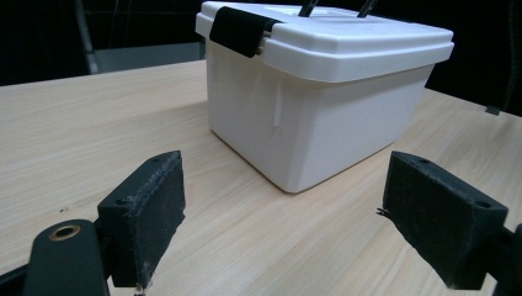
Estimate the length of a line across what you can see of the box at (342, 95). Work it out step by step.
True size ≈ 25.6 cm
Opposite edges: (207, 97), (420, 95)
Size in the image = √((420 - 207)² + (97 - 95)²) = 213 px
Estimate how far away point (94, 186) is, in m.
0.244
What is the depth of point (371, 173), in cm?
30.5
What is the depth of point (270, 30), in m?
0.203
